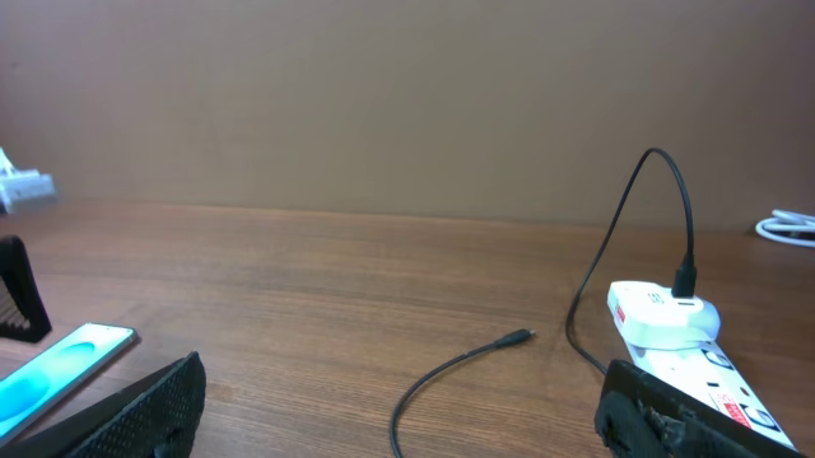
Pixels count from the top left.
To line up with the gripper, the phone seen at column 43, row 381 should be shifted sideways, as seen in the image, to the right.
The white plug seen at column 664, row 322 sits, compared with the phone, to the right in the photo.
